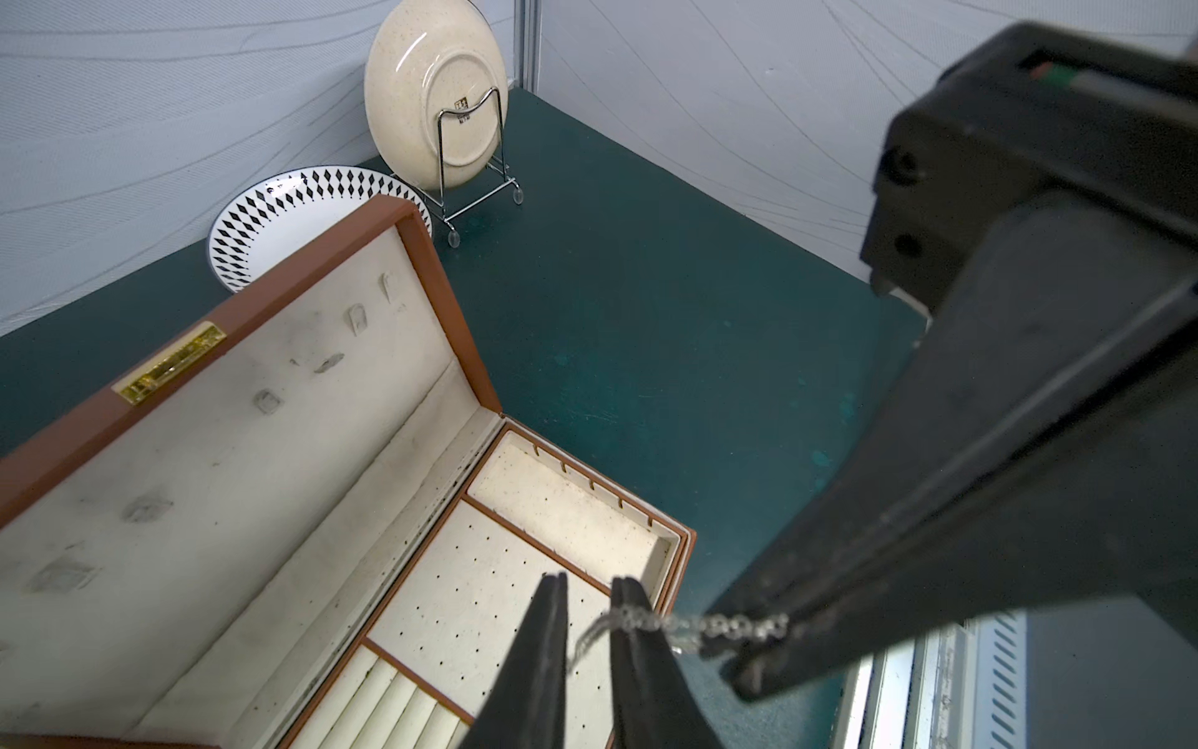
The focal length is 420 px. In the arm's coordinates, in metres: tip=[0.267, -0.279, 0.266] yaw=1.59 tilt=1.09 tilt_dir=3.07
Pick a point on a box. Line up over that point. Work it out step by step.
Box: pixel (289, 523)
Spot straight below the gripper: (534, 653)
Offset right in the image ~ -0.135 m
Offset up in the image ~ 0.047 m
Image right, in the arm's axes = (cos(yaw), sin(yaw)) = (cos(1.59), sin(1.59)) = (-0.019, 1.000)
Image up, in the arm's axes = (-sin(yaw), cos(yaw)) = (-1.000, -0.019)
Move = offset right * image right + offset up * image up = -0.135 * (-0.019, 1.000) + 0.047 * (-1.000, -0.019) = (-0.044, -0.136) m
New position = tip + move = (0.267, -0.279) + (-0.044, -0.136) = (0.223, -0.415) m
Distance to move = sqrt((-0.044)**2 + (-0.136)**2) = 0.143 m
Lined up before moving (within 0.02 m)? 0.143 >= 0.02, so no
